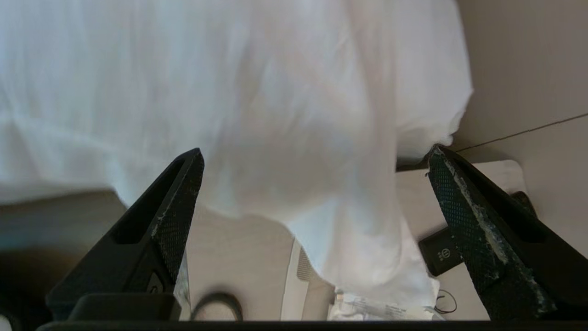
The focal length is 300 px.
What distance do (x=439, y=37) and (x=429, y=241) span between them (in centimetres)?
26.5

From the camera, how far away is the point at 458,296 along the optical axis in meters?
0.407

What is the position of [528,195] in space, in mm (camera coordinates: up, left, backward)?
(-39, -332, -416)

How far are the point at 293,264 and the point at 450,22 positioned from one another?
1.157 ft

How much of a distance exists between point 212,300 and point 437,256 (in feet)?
0.973

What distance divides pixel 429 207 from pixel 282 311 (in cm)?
24.8

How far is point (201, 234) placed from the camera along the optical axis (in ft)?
1.104

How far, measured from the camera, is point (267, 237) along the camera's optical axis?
1.156 ft

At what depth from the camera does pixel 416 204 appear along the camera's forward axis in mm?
422

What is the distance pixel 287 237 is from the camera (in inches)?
14.10

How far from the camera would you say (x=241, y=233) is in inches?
13.64

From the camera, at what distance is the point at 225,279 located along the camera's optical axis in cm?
34.0

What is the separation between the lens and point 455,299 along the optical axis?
1.331 ft

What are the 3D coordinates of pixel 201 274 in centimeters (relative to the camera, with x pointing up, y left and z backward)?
(-12.1, 10.5, -33.6)

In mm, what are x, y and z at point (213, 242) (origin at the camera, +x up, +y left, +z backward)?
(-86, 93, -339)

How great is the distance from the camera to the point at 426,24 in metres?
0.344
